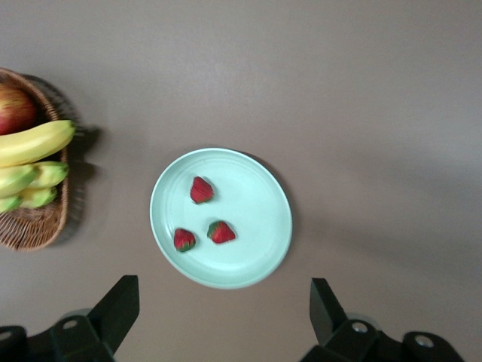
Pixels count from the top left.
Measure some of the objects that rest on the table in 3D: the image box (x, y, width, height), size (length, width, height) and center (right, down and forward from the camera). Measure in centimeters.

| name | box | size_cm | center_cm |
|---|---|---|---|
| turquoise plate | [150, 149, 142, 140] | [19.3, 19.3, 2.2] | [-3.0, 5.3, 40.8] |

